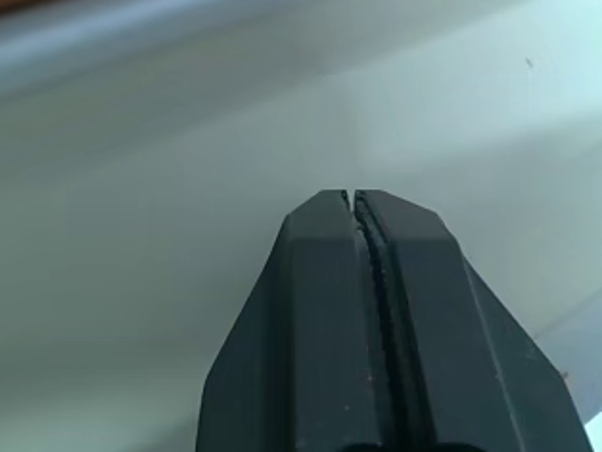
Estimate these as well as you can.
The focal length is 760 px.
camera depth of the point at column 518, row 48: 0.116 meters
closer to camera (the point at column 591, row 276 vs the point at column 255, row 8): the point at column 255, row 8
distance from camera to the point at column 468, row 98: 0.112 meters
